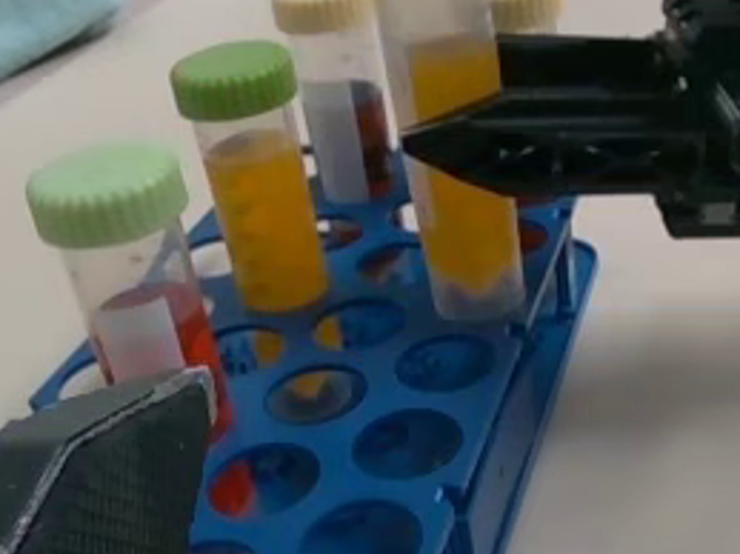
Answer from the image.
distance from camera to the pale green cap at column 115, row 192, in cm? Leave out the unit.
24.4
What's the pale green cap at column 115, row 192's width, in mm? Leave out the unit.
32
